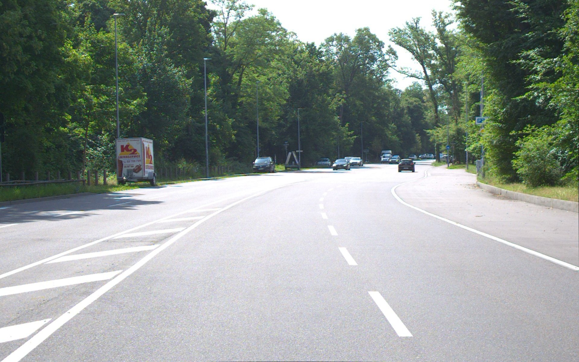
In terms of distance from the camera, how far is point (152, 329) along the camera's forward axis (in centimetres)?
911

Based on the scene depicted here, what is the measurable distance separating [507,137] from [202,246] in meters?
36.0

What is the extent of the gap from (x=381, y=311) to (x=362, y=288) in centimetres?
183

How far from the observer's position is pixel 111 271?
13.9m

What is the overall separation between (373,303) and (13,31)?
31.1 m

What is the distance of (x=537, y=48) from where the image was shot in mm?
49014

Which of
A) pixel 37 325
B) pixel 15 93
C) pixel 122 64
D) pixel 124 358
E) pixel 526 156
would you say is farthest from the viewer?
pixel 122 64

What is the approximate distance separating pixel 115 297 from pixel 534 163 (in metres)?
33.6

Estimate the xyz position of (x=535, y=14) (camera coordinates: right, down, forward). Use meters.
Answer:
(11.32, -7.38, 47.18)

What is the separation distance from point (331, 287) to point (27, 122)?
47.2 meters

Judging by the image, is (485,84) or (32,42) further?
(485,84)

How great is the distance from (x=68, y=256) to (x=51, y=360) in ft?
27.5

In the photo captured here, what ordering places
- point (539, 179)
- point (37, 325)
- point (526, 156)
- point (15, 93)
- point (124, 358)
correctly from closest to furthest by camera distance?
point (124, 358) < point (37, 325) < point (539, 179) < point (15, 93) < point (526, 156)

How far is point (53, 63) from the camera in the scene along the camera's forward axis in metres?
43.1

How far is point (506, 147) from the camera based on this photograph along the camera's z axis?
53.4 m

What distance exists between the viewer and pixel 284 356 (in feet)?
26.4

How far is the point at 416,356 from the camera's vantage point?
8122 mm

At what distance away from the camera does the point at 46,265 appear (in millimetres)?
14565

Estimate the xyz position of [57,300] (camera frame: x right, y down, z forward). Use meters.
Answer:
(-2.44, 1.29, 10.94)

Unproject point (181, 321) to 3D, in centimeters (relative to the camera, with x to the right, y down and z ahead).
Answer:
(-99, 133, 962)

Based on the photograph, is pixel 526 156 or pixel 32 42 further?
pixel 526 156

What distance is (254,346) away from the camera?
8.49 m
